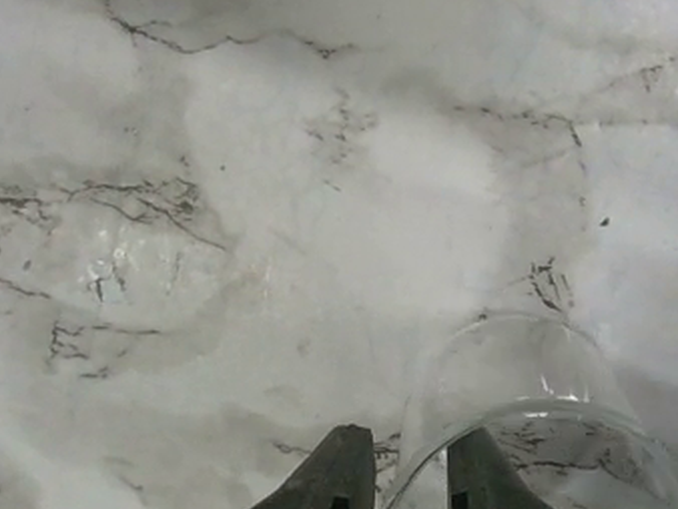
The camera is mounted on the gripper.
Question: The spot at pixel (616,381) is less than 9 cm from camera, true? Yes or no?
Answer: No.

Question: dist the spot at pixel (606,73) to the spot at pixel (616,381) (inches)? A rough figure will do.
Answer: Approximately 3 in.

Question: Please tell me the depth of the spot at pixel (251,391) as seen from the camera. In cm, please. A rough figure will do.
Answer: Approximately 20 cm.

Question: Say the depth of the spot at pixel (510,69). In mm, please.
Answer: Approximately 179 mm.

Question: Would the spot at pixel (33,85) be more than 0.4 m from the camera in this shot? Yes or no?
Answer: No.

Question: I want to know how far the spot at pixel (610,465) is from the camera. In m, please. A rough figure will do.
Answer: Approximately 0.19 m.

